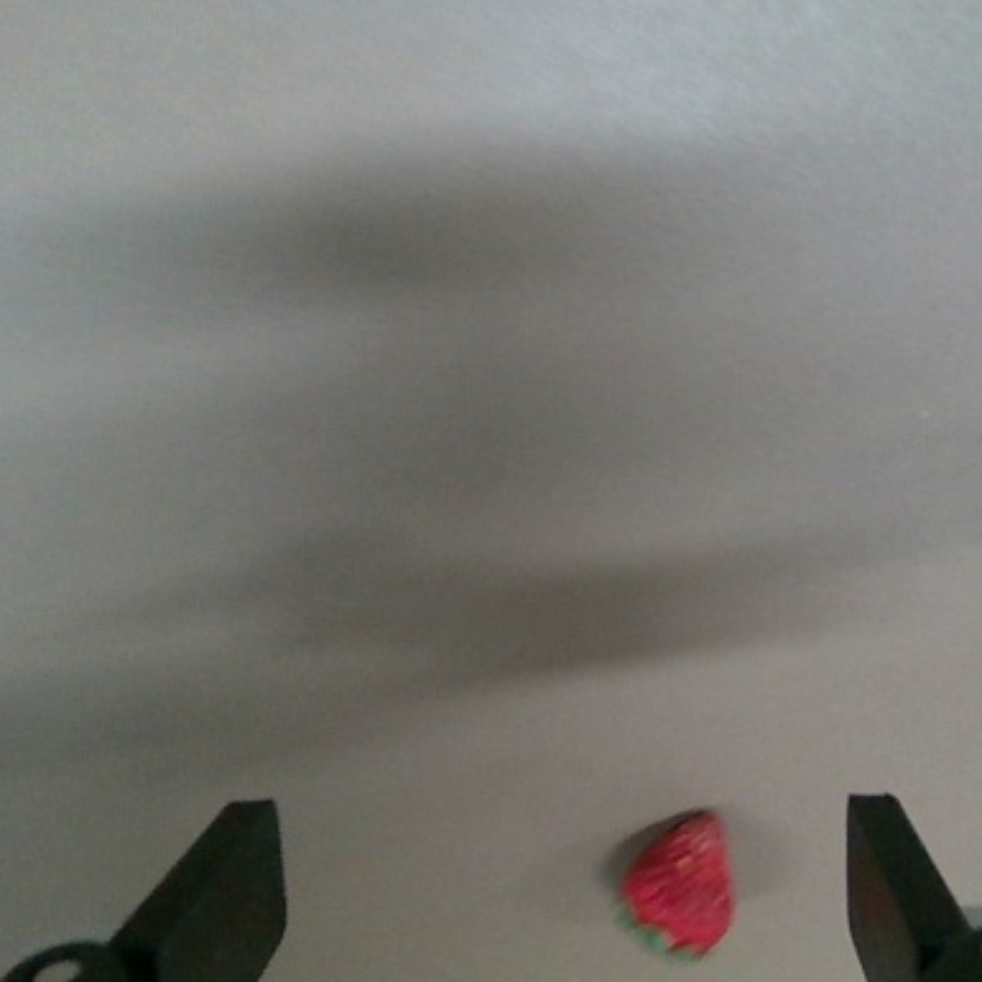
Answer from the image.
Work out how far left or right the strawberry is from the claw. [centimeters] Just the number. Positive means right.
+2.5
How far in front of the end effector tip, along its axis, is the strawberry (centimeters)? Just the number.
10.2
